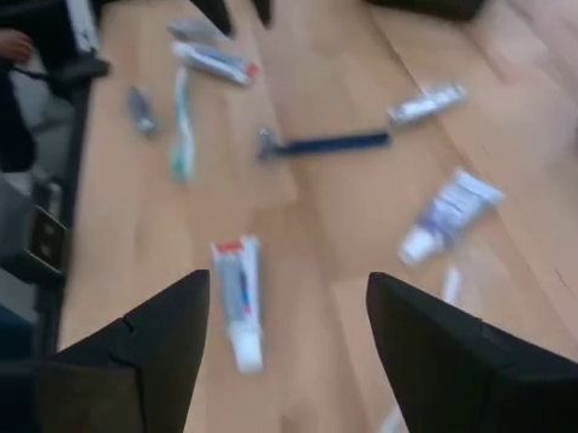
How far away along the pointing direction is the green toothbrush from the gripper fingertips (centimeters)? Round it. Format: JSON
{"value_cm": 28}
Lateral shift needed to align the end effector with the green toothbrush (centimeters)? Round it. Format: JSON Use signs: + is right.
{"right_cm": -9}
To grab the blue razor, do I steer left or right? Format: JSON
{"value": "right"}
Is the white toothpaste tube to the gripper's left or to its right? Format: JSON
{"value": "left"}
Vertically, in the gripper's view, how far is the white toothpaste tube from the jaws' center line (centimeters)? Round it. Format: JSON Count down as positive.
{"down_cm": 8}
